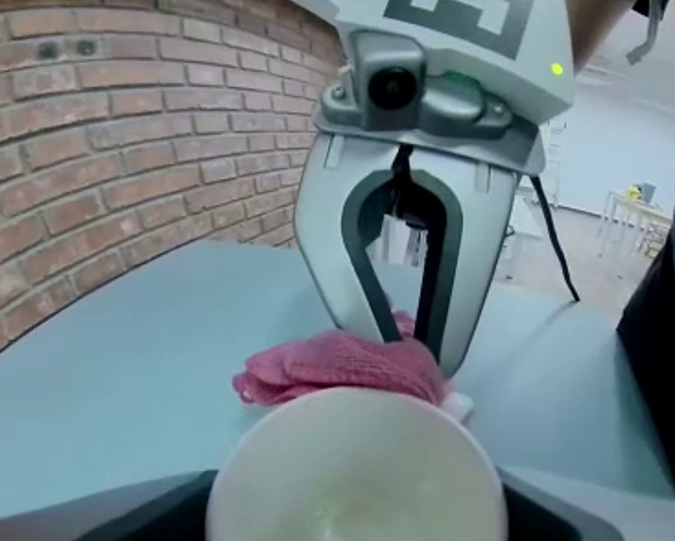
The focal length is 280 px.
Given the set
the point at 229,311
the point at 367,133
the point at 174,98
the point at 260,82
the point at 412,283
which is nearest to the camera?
the point at 367,133

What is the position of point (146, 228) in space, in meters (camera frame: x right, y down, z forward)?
(-0.385, -0.100, 0.517)

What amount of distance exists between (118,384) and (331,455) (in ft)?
0.851

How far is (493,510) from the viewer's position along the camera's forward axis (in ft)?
0.184

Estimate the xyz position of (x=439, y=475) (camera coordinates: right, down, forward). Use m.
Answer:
(0.034, 0.067, 0.073)

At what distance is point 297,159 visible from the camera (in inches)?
36.92

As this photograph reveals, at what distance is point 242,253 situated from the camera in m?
0.519

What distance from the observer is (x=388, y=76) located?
0.083m

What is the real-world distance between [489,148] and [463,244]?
41mm

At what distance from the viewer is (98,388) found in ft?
0.703

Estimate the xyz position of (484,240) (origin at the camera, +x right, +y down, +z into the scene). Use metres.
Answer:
(0.054, -0.012, 0.097)

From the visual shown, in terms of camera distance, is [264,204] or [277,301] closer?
[277,301]

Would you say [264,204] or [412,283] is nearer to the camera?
[412,283]

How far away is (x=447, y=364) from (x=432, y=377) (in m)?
0.018

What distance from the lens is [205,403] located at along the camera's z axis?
0.661 ft

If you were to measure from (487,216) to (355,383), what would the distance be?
7.8 cm

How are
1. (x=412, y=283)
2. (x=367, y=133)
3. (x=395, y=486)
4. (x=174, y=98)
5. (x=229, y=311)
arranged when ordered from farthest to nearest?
(x=174, y=98) → (x=412, y=283) → (x=229, y=311) → (x=367, y=133) → (x=395, y=486)

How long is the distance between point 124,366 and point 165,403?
0.294ft

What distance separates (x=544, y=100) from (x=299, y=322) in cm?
27.7

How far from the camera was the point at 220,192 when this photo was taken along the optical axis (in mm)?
679

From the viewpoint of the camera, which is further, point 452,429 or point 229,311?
point 229,311

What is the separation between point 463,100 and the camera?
9.3cm

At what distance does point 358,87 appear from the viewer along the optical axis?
0.092 metres
